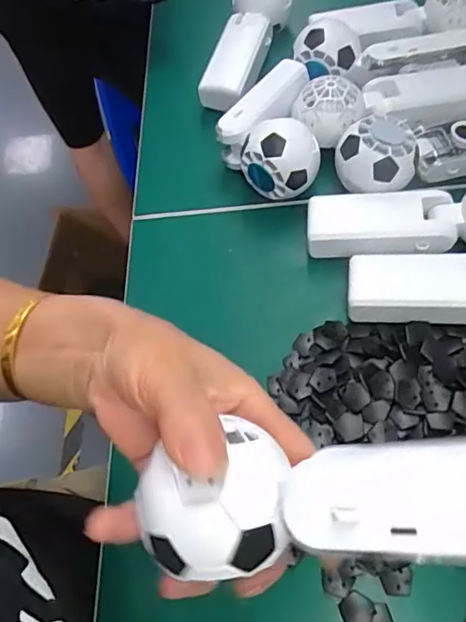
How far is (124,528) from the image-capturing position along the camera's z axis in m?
0.20

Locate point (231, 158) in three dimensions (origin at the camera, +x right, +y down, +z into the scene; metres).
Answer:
(-0.001, -0.135, 0.437)

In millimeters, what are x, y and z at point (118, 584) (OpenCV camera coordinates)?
(-64, 153, 284)

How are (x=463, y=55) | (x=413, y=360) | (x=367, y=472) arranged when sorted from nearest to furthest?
1. (x=367, y=472)
2. (x=413, y=360)
3. (x=463, y=55)

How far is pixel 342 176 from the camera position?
0.39 meters

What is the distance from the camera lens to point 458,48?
0.43 m

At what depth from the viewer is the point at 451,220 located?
35.7cm

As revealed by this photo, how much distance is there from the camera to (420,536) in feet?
0.49

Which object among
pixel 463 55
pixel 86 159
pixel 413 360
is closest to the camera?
pixel 413 360

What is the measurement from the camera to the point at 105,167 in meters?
0.84

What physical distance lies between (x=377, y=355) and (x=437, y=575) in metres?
0.13

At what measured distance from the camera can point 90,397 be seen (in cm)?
24.8

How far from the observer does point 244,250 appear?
42.4 centimetres

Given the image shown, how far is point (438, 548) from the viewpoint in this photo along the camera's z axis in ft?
0.48

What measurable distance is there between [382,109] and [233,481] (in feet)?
1.17

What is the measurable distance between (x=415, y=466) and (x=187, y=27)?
19.95 inches

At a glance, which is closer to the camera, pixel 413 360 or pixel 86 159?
pixel 413 360

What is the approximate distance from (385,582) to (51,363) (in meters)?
0.22

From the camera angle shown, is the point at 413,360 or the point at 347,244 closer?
the point at 413,360

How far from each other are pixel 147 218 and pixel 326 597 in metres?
0.32

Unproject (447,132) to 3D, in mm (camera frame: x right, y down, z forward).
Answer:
(176, -146, 400)

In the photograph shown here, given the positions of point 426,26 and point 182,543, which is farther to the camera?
point 426,26

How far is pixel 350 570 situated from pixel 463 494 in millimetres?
167
